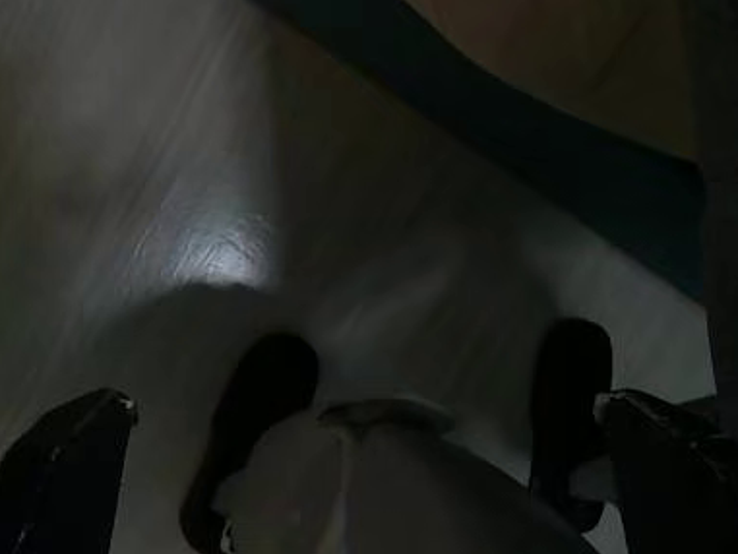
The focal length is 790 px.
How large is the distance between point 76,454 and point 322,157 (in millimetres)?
555

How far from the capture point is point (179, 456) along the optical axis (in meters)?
0.61

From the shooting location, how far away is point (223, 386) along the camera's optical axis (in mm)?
618

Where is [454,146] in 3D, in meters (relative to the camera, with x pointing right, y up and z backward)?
(0.067, 0.104, -0.652)

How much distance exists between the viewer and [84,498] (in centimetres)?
8.6

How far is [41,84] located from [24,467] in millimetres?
548

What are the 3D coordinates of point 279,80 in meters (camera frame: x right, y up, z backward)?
(-0.069, 0.150, -0.615)

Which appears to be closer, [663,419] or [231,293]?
[663,419]

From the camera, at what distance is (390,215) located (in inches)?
25.29

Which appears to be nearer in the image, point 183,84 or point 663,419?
point 663,419

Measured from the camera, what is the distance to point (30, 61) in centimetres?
56.1

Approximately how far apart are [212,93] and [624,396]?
0.53 metres

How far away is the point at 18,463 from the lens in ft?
0.26

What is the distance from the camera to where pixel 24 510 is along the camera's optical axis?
73 mm

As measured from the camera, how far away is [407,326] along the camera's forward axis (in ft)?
2.14

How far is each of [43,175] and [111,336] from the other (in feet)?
0.43

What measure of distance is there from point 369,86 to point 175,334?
0.25 m

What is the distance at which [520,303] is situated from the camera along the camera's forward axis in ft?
2.21

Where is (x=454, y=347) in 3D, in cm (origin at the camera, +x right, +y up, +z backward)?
(7.0, -5.9, -66.3)

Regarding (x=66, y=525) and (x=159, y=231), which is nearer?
(x=66, y=525)

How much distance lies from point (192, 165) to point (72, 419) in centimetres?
53.0
